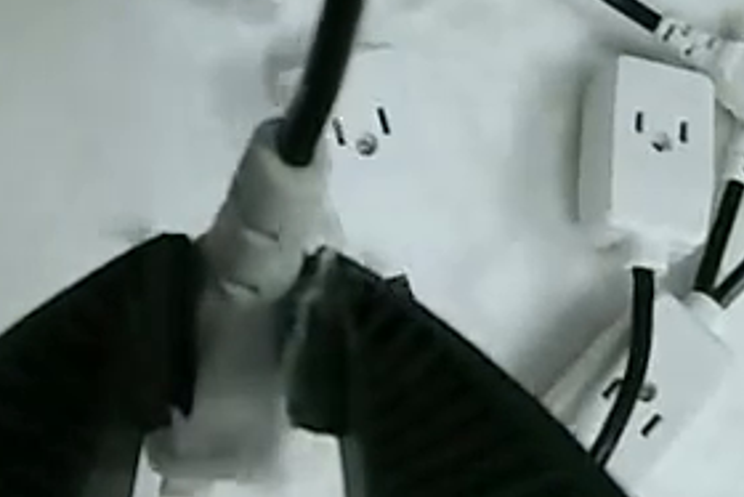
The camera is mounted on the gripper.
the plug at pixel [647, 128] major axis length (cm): 5.5
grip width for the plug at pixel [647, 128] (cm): 3.2
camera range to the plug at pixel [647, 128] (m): 0.309
